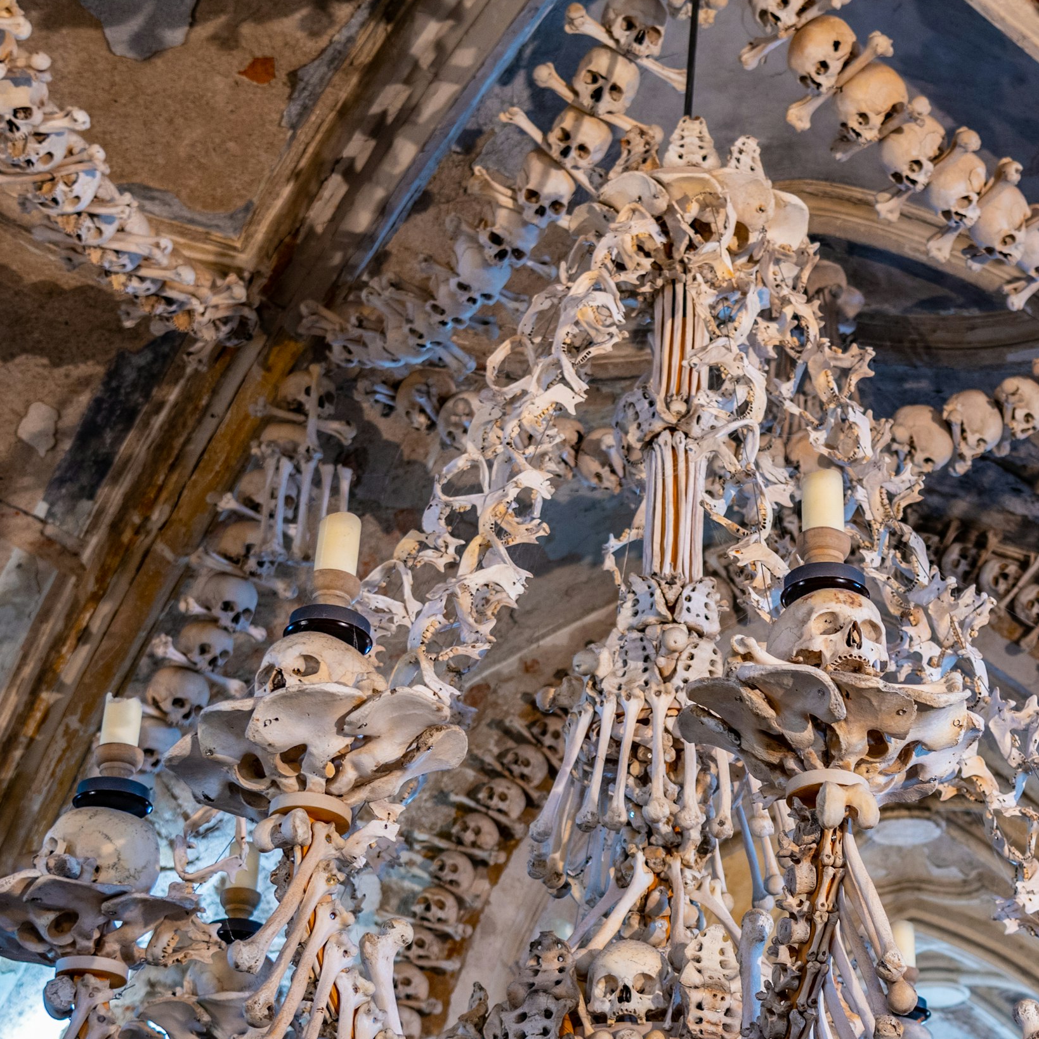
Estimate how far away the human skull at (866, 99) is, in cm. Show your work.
Edges: (896, 71), (837, 147)
Physical span ≈ 16.2 cm
Span in the image = √((896 − 837)² + (147 − 71)²) = 96 px
Focal length ≈ 1950 px
Distance from the camera = focal length × physical span ÷ span in the image = 1950 × 16.2 ÷ 96 = 329.1 cm
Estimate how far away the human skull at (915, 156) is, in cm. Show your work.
Edges: (938, 120), (890, 179)
Physical span ≈ 13.3 cm
Span in the image = √((938 − 890)² + (179 − 120)²) = 76 px
Distance from the camera = focal length × physical span ÷ span in the image = 1950 × 13.3 ÷ 76 = 341.2 cm
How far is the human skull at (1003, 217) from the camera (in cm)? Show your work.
Edges: (1010, 169), (974, 266)
Physical span ≈ 19.0 cm
Span in the image = √((1010 − 974)² + (266 − 169)²) = 103 px
Distance from the camera = focal length × physical span ÷ span in the image = 1950 × 19.0 ÷ 103 = 359.7 cm
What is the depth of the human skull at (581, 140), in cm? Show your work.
Edges: (551, 126), (605, 156)
Physical span ≈ 10.4 cm
Span in the image = √((605 − 551)² + (156 − 126)²) = 62 px
Distance from the camera = focal length × physical span ÷ span in the image = 1950 × 10.4 ÷ 62 = 327.1 cm
